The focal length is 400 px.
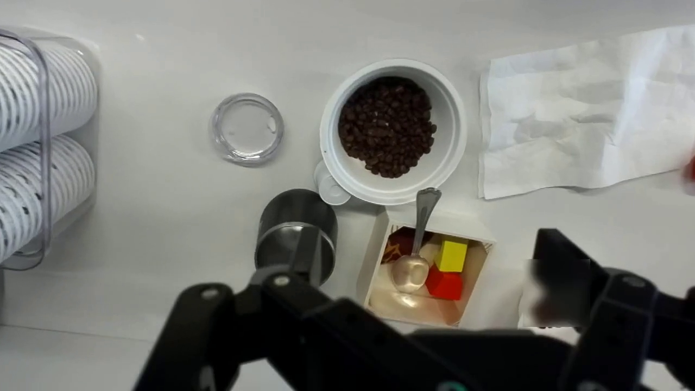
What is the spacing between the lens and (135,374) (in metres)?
0.569

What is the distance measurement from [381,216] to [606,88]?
30.2cm

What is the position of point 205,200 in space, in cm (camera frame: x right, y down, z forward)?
(-17.6, 0.3, 48.7)

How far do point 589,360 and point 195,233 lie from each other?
0.490m

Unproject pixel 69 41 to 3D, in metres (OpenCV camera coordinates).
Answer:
(-0.284, -0.159, 0.405)

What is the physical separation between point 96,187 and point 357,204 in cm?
31.1

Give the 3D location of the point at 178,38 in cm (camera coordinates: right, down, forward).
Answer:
(-17.9, -16.7, 41.7)

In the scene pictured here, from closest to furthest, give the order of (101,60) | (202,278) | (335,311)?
1. (335,311)
2. (101,60)
3. (202,278)

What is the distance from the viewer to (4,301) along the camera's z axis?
0.520 meters

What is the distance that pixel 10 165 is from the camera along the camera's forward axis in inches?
13.79

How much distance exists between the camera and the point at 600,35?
0.447 m

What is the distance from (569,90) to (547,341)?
0.455m

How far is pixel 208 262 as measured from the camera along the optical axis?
20.44 inches

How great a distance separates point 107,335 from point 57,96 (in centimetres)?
35.0

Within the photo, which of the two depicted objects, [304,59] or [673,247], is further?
[673,247]

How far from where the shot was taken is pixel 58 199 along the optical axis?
39.3cm

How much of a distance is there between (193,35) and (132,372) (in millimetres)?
469

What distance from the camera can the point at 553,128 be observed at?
48.0 centimetres

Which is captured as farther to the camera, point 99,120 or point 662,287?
point 662,287

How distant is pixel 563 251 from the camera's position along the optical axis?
0.456 ft

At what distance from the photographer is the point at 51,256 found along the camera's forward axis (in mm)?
501

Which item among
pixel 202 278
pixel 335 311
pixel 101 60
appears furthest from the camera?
pixel 202 278

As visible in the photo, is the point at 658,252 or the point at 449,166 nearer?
the point at 449,166
